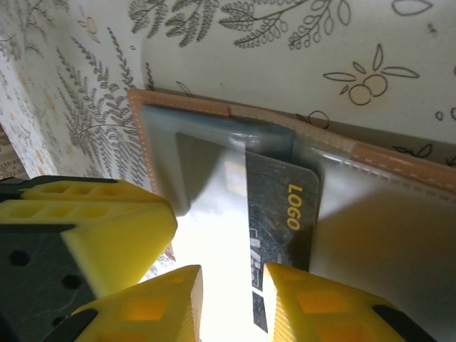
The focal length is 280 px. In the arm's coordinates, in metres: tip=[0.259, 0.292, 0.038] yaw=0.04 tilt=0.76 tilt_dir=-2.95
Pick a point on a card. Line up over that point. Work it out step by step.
Card: at (281, 206)
Going straight down, the gripper lands at: (266, 246)
Offset right in the picture ≈ 0.005 m
Offset up in the picture ≈ 0.022 m
Picture right, in the arm's axes = (cos(yaw), sin(yaw)) = (cos(0.04), sin(0.04)) = (0.999, 0.040)
Picture up, in the arm's axes = (-sin(yaw), cos(yaw)) = (-0.040, 0.999)
Move = offset right × picture right + offset up × picture up = 0.005 × (0.999, 0.040) + 0.022 × (-0.040, 0.999) = (0.004, 0.022) m
Goal = tip + move = (0.259, 0.292) + (0.004, 0.022) = (0.263, 0.314) m
Distance to move = √(0.004² + 0.022²) = 0.022 m
Already lined up (within 0.02 m)? 0.022 ≥ 0.02, so no
